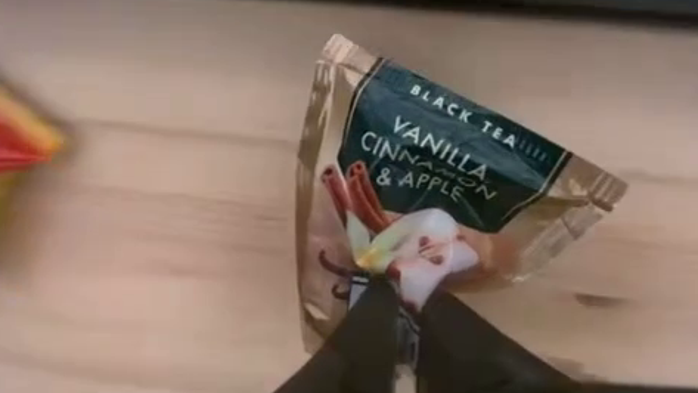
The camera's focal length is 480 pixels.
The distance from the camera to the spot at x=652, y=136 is 0.117 metres.
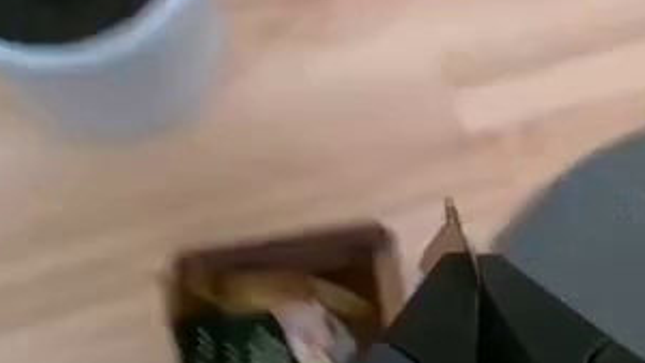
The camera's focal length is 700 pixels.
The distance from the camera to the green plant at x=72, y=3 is 0.249 metres.
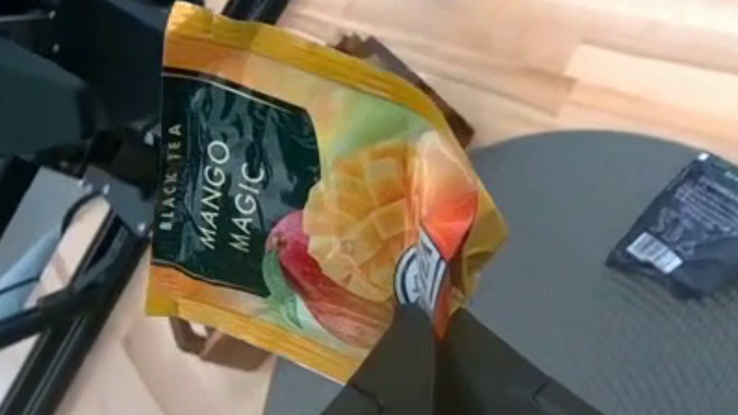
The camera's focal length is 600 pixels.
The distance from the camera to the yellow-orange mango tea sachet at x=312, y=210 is 0.109 metres.
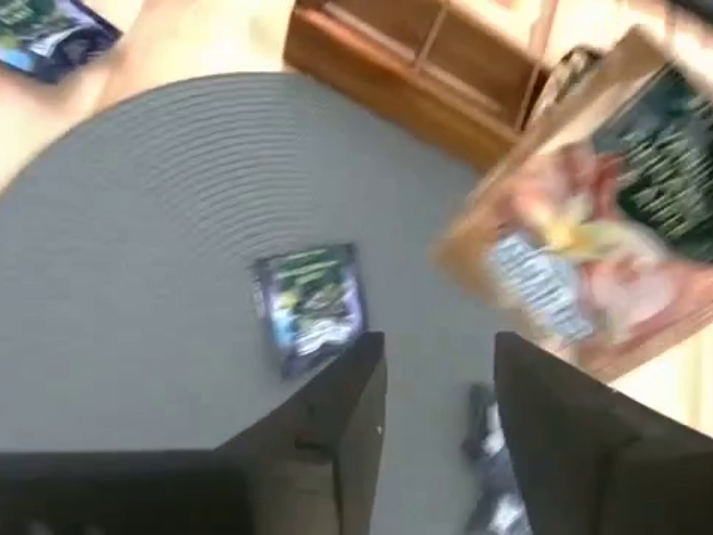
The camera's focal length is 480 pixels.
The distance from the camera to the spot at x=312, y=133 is 0.329 metres.
